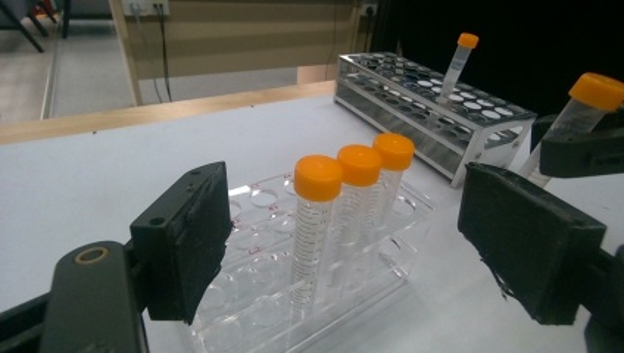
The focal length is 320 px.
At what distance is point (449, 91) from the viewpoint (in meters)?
0.376

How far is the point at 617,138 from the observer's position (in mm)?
153

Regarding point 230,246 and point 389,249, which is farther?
point 389,249

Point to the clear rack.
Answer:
(250,315)

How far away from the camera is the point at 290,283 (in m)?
0.153

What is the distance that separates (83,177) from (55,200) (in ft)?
0.116

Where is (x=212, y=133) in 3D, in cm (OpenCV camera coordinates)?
(-12.2, -5.3, 39.3)

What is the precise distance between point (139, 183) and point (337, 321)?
225mm

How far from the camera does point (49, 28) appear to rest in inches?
125.48

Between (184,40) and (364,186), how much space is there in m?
1.547

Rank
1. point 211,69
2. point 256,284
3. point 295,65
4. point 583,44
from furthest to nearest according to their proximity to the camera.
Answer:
point 295,65 > point 211,69 > point 583,44 > point 256,284

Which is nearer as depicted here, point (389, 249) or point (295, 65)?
point (389, 249)

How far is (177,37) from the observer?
141.3 centimetres

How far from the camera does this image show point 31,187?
0.286 m

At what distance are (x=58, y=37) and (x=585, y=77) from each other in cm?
402.4

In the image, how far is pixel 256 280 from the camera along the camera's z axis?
15.0 cm

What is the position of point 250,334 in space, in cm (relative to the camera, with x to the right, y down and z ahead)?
(-3.4, 8.8, 17.6)

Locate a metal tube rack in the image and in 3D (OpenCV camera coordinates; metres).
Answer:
(433, 122), at (0.136, -0.060, 0.357)

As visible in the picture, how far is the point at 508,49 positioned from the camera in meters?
1.068
